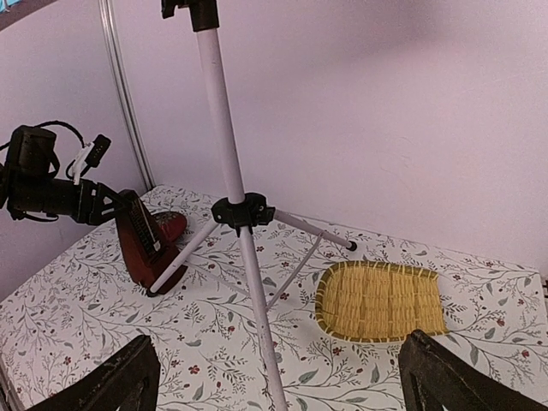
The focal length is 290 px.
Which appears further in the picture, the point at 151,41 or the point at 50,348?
the point at 151,41

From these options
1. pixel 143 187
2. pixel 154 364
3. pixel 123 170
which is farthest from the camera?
pixel 143 187

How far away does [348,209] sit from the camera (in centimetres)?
61.6

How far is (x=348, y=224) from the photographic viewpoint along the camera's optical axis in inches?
25.11

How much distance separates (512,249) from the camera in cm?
44.8

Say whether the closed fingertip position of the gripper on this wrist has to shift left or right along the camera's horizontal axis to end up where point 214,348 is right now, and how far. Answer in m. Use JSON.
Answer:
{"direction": "left", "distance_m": 0.097}

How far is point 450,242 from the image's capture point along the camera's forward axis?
1.709 feet

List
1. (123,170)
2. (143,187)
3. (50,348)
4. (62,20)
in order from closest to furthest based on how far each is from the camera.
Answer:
(50,348) → (62,20) → (123,170) → (143,187)

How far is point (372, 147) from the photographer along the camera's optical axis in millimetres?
518

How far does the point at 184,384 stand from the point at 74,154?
2.307ft

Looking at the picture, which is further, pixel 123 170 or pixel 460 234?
pixel 123 170

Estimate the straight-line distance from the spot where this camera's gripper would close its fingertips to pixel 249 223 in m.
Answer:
0.21

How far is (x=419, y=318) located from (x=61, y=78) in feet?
3.28

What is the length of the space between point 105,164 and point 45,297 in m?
0.45

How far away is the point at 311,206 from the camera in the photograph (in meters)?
0.67

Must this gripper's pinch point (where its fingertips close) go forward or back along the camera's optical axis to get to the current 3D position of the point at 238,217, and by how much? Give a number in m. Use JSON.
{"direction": "forward", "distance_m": 0.210}

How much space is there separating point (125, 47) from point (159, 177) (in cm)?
44.3

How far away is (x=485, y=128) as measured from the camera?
385mm

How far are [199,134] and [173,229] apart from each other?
256 mm

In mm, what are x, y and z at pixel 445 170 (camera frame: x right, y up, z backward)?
(306, 59, -461)

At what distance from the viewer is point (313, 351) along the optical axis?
0.40m

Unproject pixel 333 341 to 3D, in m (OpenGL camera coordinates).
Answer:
(0.089, -0.209, -0.405)

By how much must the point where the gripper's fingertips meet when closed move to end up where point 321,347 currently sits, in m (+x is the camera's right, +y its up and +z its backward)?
(0.068, -0.163, -0.307)

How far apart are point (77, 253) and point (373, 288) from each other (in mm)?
727

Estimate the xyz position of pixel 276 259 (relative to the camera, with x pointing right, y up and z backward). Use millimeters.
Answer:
(4, -111, -581)

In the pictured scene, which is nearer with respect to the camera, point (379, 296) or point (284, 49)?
point (379, 296)

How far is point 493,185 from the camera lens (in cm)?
42.0
